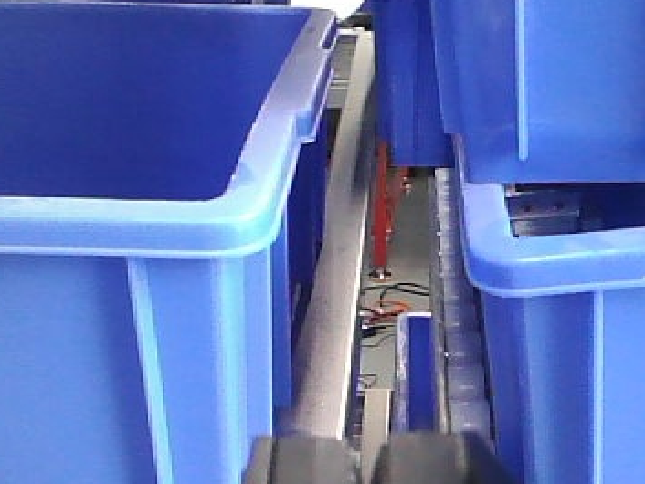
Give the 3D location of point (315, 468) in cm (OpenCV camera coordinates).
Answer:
(-0.1, 2.6, 10.2)

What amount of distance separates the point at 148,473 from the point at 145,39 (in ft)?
1.124

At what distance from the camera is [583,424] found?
35.1cm

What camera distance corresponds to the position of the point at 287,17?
594mm

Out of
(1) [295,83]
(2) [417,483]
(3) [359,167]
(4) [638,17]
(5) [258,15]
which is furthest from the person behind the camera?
(3) [359,167]

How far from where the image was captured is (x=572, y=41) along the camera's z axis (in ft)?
1.052

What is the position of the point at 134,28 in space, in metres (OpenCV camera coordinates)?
(-0.125, -0.143, 0.611)

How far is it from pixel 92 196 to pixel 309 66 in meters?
0.244

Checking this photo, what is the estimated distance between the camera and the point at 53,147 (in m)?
0.645

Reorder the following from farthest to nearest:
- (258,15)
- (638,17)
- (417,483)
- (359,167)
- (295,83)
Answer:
(359,167) → (258,15) → (295,83) → (638,17) → (417,483)

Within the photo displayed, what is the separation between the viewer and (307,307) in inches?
21.58

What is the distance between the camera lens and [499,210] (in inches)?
13.41

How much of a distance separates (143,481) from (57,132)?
13.57 inches

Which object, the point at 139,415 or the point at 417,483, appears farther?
the point at 139,415

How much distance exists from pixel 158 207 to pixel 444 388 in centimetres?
20.1

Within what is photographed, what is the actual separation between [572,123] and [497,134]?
29 mm

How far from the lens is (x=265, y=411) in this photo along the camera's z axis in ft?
1.249

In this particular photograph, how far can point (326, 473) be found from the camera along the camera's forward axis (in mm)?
101

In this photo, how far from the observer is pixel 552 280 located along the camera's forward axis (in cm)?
31.3

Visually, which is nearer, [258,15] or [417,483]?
[417,483]

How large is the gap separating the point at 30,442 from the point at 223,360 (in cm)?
8.7

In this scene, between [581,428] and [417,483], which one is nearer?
[417,483]

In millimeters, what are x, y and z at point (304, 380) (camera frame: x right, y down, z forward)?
(-10, 74, 482)
